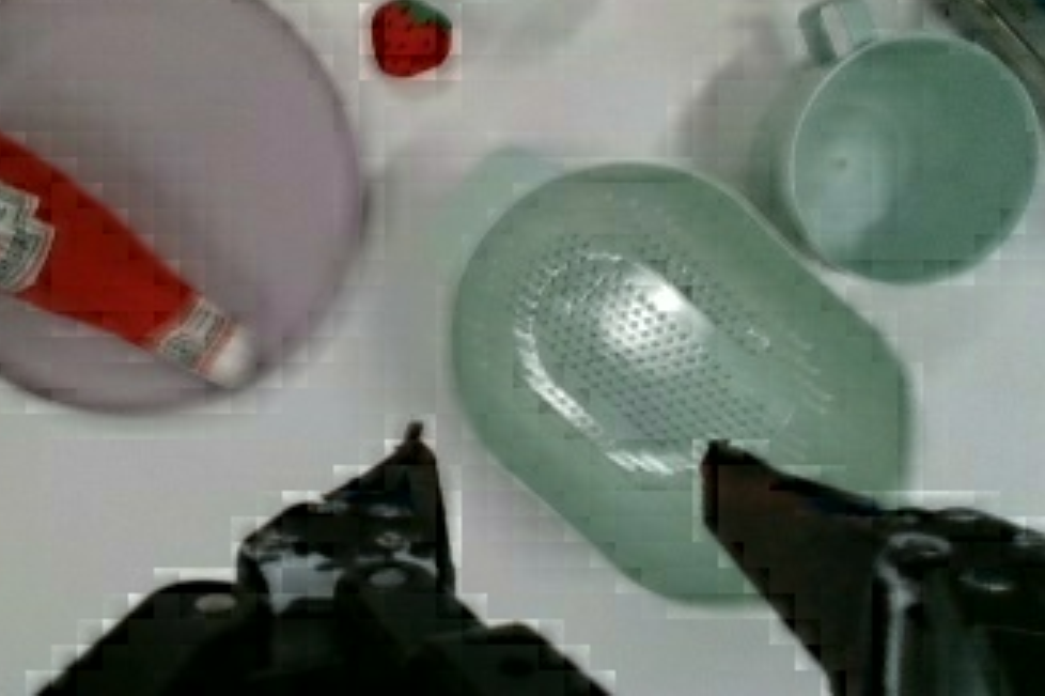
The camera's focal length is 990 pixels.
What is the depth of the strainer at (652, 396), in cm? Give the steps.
Real size ~ 18.1 cm
Opposite edges: (550, 499), (792, 257)
Size in pixels = sqrt((792 - 550)**2 + (499 - 257)**2) = 342 px
Distance = focal length * real size / size in pixels = 990 * 18.1 / 342 = 52.4 cm
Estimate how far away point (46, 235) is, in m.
0.52
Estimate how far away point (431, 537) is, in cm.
12.3
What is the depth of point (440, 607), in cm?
10.4
